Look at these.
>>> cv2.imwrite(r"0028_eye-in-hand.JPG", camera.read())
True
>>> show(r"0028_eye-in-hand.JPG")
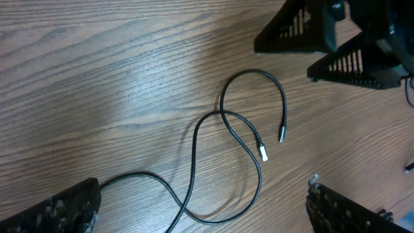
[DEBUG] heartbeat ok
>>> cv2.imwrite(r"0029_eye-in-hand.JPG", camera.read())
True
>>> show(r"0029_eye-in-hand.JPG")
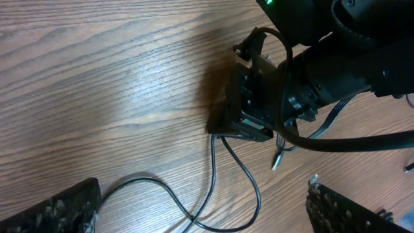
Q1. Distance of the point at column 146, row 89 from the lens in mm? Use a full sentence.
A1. In camera coordinates, the point at column 146, row 89 has a depth of 277 mm.

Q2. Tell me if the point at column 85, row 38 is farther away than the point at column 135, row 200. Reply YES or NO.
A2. NO

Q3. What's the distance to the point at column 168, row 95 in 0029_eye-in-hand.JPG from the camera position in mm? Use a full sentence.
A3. The distance between the lens and the point at column 168, row 95 in 0029_eye-in-hand.JPG is 289 mm.

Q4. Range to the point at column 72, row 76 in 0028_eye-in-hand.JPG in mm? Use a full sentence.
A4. Seen from the camera, the point at column 72, row 76 in 0028_eye-in-hand.JPG lies at a depth of 244 mm.

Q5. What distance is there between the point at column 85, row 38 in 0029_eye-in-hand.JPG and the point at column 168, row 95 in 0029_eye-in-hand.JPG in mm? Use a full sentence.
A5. The distance from the point at column 85, row 38 in 0029_eye-in-hand.JPG to the point at column 168, row 95 in 0029_eye-in-hand.JPG is 119 mm.

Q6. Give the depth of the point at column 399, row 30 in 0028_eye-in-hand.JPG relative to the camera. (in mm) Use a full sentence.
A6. The distance between the lens and the point at column 399, row 30 in 0028_eye-in-hand.JPG is 140 mm.

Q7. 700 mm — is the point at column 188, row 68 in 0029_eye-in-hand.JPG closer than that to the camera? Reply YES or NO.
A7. YES

